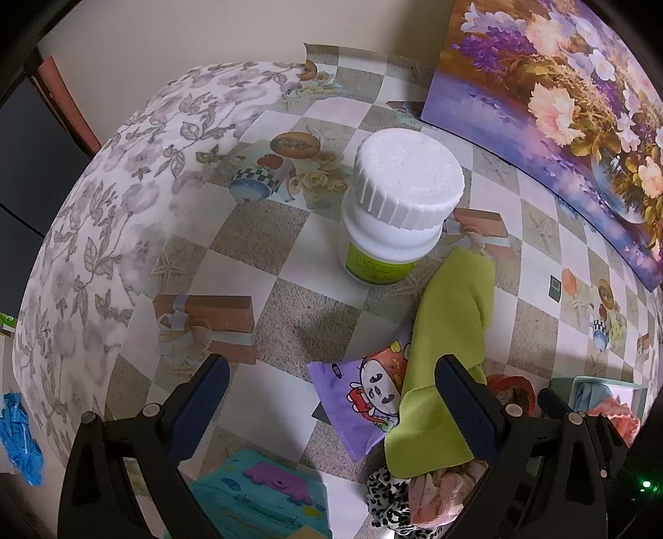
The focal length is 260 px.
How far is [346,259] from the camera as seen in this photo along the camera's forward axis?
166 mm

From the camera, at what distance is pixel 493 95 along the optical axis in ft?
0.584

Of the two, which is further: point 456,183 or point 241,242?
point 241,242

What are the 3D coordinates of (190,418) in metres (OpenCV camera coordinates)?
(-0.048, 0.046, 0.069)

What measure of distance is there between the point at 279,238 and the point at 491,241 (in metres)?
0.188

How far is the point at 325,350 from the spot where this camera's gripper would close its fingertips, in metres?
0.044

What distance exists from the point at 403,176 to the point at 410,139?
0.085 feet

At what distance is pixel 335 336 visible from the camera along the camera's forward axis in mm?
176

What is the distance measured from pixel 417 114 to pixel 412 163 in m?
0.235

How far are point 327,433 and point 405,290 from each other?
119 mm

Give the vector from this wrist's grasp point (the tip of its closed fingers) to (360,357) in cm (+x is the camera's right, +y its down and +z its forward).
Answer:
(2.1, 1.6, 4.1)

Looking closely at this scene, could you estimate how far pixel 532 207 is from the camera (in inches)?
8.40

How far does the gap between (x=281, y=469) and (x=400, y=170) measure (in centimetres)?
18.5

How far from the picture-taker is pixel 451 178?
0.095 metres

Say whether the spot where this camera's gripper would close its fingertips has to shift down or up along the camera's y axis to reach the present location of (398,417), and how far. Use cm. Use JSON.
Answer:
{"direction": "down", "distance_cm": 3.5}

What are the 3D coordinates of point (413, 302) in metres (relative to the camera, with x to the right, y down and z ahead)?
(0.062, 0.014, 0.183)

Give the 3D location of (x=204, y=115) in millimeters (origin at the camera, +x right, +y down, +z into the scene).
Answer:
(-169, -225, 255)

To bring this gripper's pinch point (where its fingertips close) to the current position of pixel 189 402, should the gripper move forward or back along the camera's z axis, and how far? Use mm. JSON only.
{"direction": "back", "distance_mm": 60}

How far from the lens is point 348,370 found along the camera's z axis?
133mm

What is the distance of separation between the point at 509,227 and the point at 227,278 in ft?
0.869

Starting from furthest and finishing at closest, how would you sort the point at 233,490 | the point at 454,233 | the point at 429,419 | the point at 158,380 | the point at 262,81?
the point at 262,81 → the point at 454,233 → the point at 158,380 → the point at 429,419 → the point at 233,490

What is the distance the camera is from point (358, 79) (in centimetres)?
26.0

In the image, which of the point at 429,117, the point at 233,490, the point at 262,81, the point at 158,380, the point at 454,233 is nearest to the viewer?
the point at 233,490

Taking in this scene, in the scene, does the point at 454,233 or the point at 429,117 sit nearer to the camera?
the point at 454,233

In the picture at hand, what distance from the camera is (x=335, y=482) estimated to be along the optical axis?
14.3 cm

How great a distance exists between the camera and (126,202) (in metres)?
0.214
